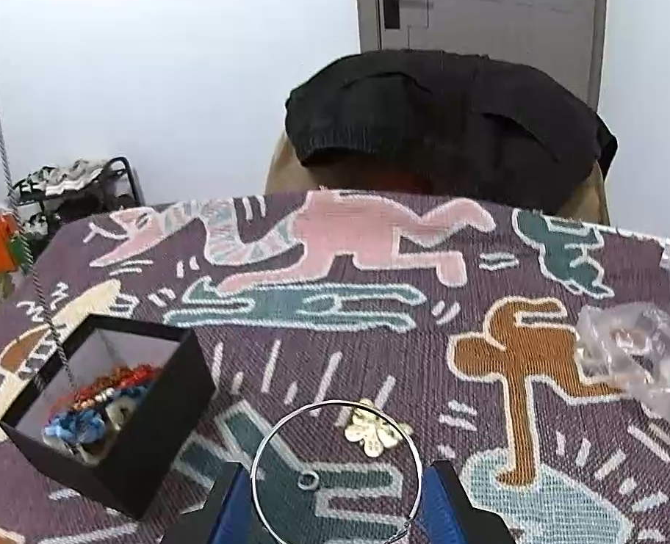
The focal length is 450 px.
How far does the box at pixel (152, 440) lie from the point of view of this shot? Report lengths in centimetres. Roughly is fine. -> 24 cm
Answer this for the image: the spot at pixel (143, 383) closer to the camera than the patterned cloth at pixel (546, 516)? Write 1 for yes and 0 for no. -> 0
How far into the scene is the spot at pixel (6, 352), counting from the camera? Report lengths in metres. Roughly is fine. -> 0.37 m
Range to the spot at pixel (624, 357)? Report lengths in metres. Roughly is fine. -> 0.26 m
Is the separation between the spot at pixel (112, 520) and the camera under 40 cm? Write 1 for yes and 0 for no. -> 1
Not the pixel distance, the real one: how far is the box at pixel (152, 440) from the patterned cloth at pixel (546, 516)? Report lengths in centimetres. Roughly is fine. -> 24 cm
